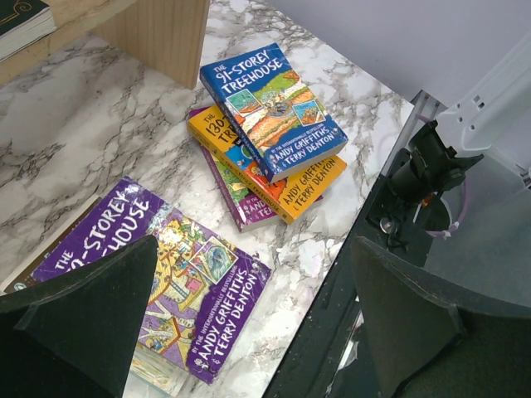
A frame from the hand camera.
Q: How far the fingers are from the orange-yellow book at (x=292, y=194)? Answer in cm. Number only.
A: 28.7
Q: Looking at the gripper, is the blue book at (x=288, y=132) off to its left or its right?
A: right
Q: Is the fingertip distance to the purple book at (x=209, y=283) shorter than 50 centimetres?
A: Yep
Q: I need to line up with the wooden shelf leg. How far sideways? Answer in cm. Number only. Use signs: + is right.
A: -14.8
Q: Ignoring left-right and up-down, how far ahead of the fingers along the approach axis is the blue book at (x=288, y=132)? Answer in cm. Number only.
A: 27.9
